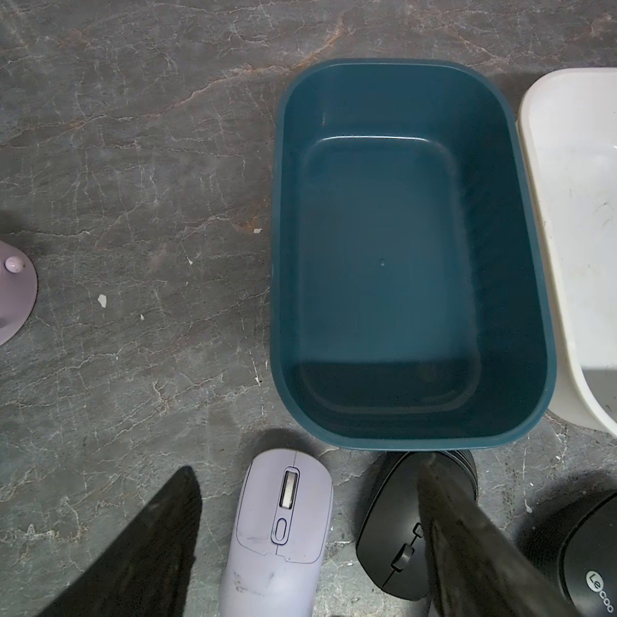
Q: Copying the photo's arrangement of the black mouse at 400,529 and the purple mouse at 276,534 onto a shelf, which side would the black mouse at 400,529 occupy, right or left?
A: right
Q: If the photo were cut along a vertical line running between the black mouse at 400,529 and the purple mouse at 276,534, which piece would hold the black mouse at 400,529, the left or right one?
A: right
